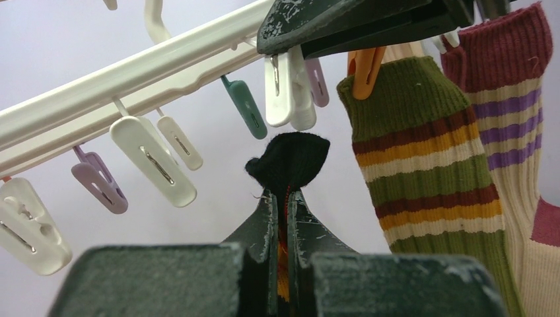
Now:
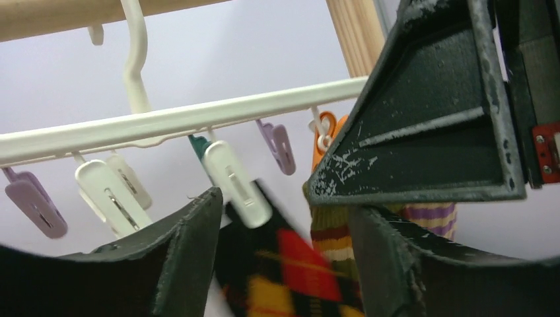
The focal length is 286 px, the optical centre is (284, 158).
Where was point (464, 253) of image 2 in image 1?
on the gripper
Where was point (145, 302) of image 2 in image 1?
on the gripper
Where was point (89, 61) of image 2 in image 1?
[113, 51]
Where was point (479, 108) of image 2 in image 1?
out of view
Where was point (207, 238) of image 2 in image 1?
on the gripper
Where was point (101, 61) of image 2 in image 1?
[124, 50]
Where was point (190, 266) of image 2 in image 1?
on the gripper
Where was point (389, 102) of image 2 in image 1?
moved
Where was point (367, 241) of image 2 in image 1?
on the gripper
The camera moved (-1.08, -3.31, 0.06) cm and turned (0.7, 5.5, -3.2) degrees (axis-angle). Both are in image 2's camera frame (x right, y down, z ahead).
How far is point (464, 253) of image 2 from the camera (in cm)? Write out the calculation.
In image 1: it moves with the camera, so can't triangulate
Depth ≈ 6.9 cm
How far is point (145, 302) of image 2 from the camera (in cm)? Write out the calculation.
In image 1: it moves with the camera, so can't triangulate
Depth ≈ 6.7 cm
